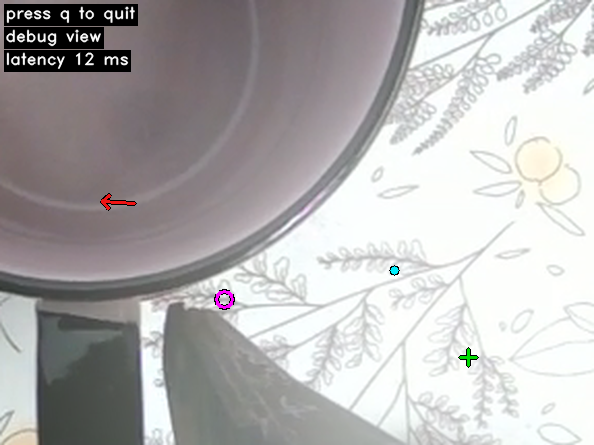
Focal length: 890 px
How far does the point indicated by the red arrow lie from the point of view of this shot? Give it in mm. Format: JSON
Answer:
{"answer_mm": 185}
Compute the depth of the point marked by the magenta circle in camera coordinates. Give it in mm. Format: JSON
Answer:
{"answer_mm": 212}
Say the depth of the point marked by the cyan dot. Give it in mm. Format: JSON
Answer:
{"answer_mm": 220}
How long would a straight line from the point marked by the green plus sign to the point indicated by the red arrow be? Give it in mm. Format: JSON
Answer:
{"answer_mm": 96}
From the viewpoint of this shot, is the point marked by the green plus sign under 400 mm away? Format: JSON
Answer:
{"answer": true}
